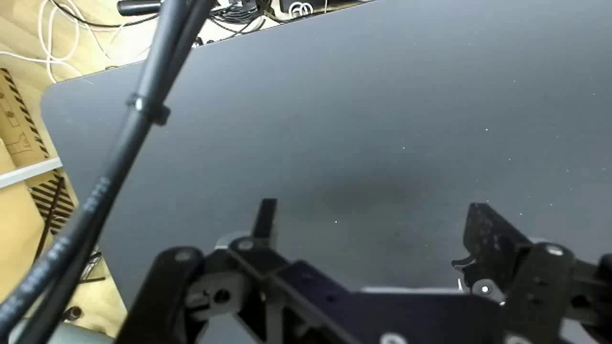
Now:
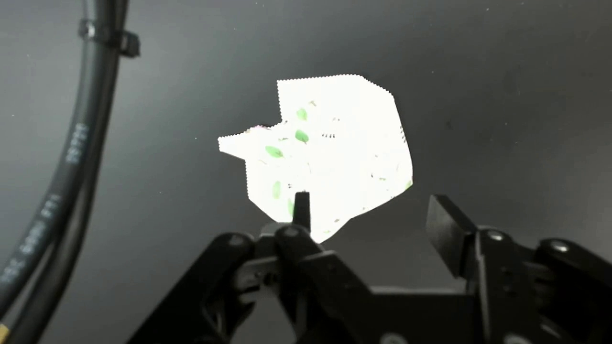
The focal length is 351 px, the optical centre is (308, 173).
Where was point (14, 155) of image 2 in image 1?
[156, 151]
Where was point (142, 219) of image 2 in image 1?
[209, 212]
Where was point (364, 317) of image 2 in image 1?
on the gripper
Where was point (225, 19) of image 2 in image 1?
[304, 136]
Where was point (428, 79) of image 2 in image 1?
[394, 207]
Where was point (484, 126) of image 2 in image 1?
[413, 241]
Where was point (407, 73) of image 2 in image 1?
[384, 199]
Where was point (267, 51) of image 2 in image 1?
[318, 159]
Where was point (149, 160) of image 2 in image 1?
[229, 185]
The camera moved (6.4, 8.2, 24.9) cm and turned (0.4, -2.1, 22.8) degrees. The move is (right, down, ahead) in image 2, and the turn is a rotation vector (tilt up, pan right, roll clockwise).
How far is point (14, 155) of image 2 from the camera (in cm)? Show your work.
In image 1: (156, 151)
Lens distortion: small
Without the rotation = (156, 151) rotated by (-0.4, 2.1, -22.8) degrees = (174, 211)
Parallax in x = 174 - 14 = 160 px
Pixels from centre = 174 - 308 = -134 px
Depth = (focal length · move right - pixels from centre · move ahead) / parallax = (351 · 6.4 - (-134) · 24.9) / 160 = (2246.4 - (-3336.6)) / 160 = 5583 / 160 = 34.9 cm
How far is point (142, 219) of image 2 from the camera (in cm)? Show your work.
In image 1: (209, 212)
Lens distortion: small
Without the rotation = (209, 212) rotated by (-0.4, 2.1, -22.8) degrees = (245, 247)
Parallax in x = 245 - 142 = 103 px
Pixels from centre = 245 - 308 = -63 px
Depth = (focal length · move right - pixels from centre · move ahead) / parallax = (351 · 6.4 - (-63) · 24.9) / 103 = (2246.4 - (-1568.7)) / 103 = 3815.1 / 103 = 37.0 cm
